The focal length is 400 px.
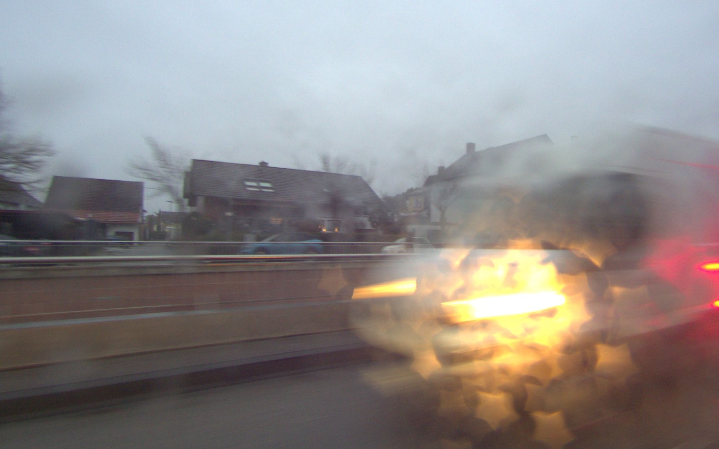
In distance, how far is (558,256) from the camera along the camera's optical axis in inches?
128

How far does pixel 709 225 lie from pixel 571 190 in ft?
4.37

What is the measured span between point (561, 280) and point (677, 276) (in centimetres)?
138

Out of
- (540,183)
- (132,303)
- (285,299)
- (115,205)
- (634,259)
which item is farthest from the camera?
(115,205)

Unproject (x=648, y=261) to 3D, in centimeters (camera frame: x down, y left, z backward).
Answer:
(30, -241, -328)

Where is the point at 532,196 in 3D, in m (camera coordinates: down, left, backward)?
(-0.35, -2.24, -5.13)

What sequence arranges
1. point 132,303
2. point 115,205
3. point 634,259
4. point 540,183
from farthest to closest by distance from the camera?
point 115,205
point 132,303
point 540,183
point 634,259

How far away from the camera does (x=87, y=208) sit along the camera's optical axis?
53.8m

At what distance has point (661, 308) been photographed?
3457 millimetres

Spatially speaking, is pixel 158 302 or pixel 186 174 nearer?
pixel 158 302

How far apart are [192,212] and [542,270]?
2710 cm

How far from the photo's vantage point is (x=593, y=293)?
309 cm

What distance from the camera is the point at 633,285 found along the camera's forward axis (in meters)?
3.31

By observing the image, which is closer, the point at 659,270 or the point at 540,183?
the point at 659,270

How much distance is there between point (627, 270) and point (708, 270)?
1.38 m

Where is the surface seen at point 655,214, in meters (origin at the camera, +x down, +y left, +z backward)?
(-0.08, -2.70, -3.61)

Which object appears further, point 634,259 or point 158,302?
point 158,302

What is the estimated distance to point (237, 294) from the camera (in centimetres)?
1322

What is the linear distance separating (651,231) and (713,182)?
185cm

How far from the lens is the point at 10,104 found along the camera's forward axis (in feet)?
68.2

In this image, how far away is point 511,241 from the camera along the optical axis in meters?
3.77

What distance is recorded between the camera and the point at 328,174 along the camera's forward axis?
16.3 m

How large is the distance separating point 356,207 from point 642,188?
3623cm
